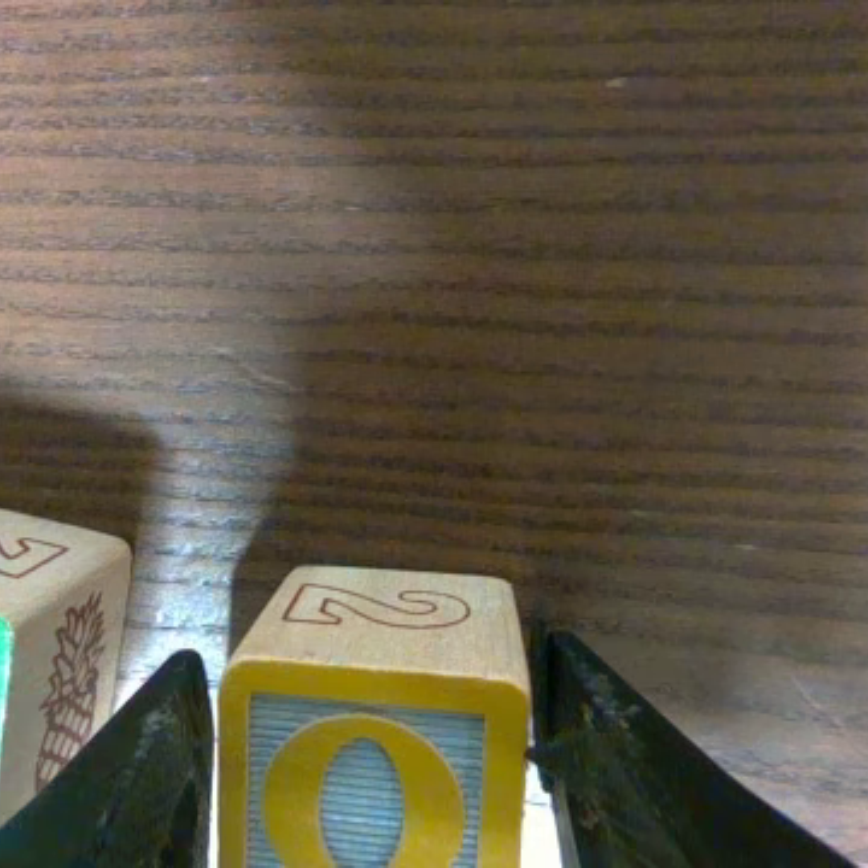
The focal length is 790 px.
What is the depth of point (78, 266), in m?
0.103
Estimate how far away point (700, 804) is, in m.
0.061
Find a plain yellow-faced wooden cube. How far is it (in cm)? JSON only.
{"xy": [374, 683], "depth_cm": 7.4}
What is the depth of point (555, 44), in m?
0.093
